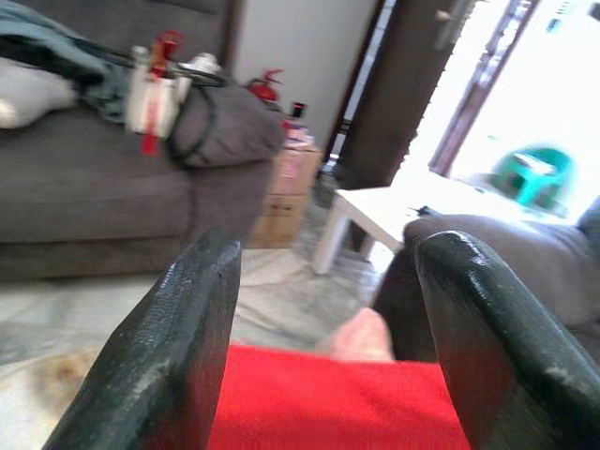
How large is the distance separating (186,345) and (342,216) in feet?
3.98

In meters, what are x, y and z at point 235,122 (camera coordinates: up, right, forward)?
(0.245, -0.163, 0.918)

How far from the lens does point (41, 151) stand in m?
0.82

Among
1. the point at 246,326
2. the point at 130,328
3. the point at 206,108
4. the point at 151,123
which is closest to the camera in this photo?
the point at 130,328

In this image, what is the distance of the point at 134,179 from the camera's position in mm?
874

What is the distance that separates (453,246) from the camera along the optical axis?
0.286ft

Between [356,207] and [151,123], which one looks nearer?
[151,123]

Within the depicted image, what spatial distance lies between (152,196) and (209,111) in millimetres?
251

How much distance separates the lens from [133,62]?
103.7 cm

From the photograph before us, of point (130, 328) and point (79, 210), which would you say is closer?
point (130, 328)

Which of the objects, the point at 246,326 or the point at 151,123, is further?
the point at 246,326

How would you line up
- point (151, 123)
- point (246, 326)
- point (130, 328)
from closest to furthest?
point (130, 328) → point (151, 123) → point (246, 326)

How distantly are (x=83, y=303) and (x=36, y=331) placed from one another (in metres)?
0.12

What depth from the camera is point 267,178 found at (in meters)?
1.04

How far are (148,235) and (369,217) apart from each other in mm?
631

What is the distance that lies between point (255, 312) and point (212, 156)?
20.33 inches

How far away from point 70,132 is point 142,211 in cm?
23.8

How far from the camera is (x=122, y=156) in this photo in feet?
2.88

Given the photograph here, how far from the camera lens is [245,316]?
1144 millimetres

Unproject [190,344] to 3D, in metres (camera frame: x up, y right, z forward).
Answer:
(-0.019, -0.017, 0.058)

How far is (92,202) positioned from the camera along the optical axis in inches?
33.48

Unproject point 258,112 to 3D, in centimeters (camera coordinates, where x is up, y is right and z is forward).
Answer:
(28.7, -11.6, 97.5)

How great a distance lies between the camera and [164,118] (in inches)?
38.04
